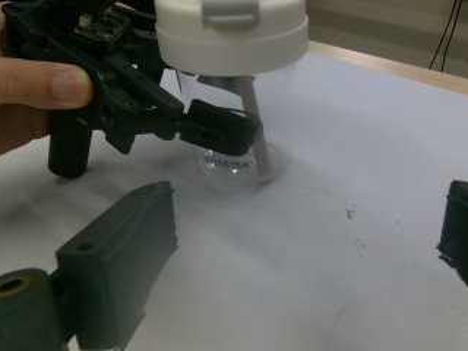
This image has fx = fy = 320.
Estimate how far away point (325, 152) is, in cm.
25.0
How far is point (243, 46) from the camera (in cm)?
14.5
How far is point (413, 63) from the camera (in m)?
1.365
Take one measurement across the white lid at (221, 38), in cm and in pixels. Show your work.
Physical span ≈ 7.5 cm
Edge pixels: (158, 38), (307, 38)
Span in pixels = 307 - 158 = 149 px
